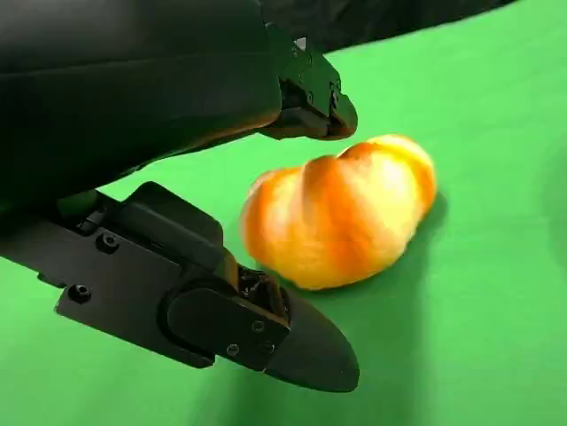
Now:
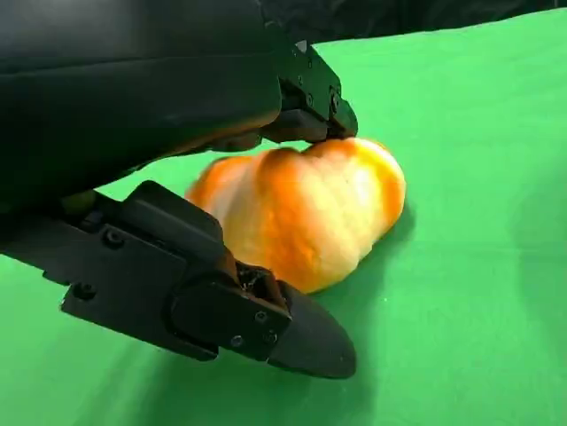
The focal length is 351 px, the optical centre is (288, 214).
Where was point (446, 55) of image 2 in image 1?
[449, 49]
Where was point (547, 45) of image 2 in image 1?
[547, 28]
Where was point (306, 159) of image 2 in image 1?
[348, 163]
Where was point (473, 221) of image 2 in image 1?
[502, 198]
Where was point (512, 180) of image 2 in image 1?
[533, 157]
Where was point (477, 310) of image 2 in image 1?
[519, 274]
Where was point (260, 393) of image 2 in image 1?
hidden
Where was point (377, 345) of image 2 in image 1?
[435, 315]
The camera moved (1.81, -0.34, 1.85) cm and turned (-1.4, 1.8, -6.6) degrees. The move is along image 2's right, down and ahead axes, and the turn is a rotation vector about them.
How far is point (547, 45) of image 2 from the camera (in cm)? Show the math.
Match in image 1: (547, 28)
Lens distortion: small
Corrected for the turn = (547, 28) rotated by (1.4, -1.8, 6.6) degrees = (553, 52)
Shift in y = 52 - 45 = 7 px, too small to triangulate
Estimated depth: about 27.4 cm
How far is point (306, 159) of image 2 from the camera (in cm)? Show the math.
Match in image 1: (348, 163)
Lens distortion: small
Corrected for the turn = (348, 163) rotated by (1.4, -1.8, 6.6) degrees = (343, 161)
Shift in x = 343 - 306 = 37 px
Pixels from centre = 343 - 288 = 55 px
Depth = (focal length * move right - pixels from centre * move ahead) / shift = (351 * 1.81 - 55 * 1.85) / 37 = (635.31 - 101.75) / 37 = 533.56 / 37 = 14.4 cm
